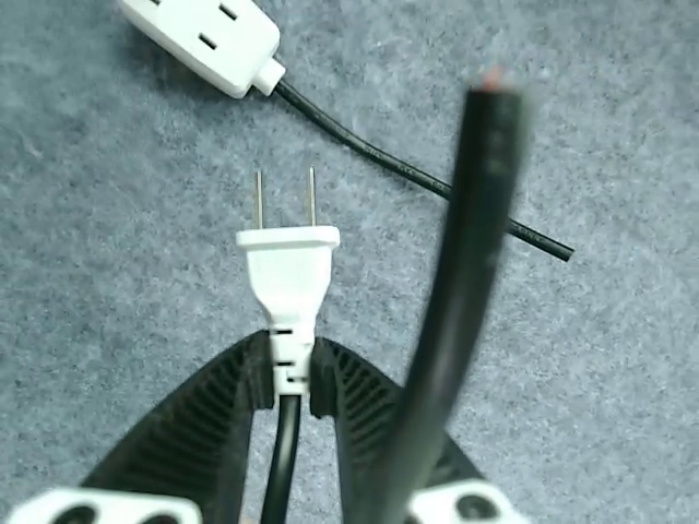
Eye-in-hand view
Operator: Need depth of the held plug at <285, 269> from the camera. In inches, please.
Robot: 4.8 in.
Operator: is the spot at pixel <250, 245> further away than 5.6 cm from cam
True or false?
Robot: True.
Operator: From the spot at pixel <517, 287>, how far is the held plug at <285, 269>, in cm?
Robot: 13.5 cm.
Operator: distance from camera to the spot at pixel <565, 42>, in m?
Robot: 0.215 m.
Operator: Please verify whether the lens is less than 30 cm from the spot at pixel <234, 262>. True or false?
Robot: True.
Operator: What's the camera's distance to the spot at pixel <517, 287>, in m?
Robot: 0.220 m.
